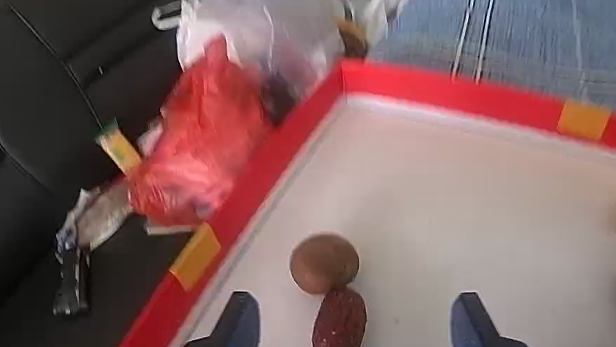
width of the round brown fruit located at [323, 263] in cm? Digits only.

2.6

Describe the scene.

A gripper is positioned over a white-bottomed tray with a red rim and yellow patches, holding a round brown item and a wrinkled dark red one. Outside the tray are plastic bags and other clutter on a black surface. Some blue denim-like fabric is visible at the top.

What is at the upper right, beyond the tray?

It is blue, denim-like fabric with pale stripes.

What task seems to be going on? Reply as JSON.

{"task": "picking up or sorting small food items in a tray"}

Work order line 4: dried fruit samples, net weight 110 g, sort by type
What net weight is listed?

The listed net weight is 110 g.

